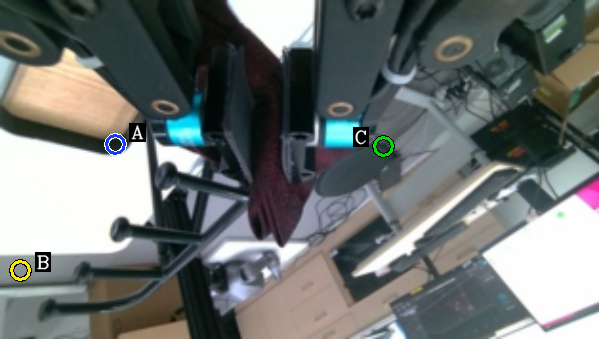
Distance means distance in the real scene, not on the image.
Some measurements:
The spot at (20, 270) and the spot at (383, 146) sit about 1.8 m from each other.
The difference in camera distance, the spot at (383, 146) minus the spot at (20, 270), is -0.4 m.
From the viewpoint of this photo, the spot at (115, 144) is 0.3 m away.
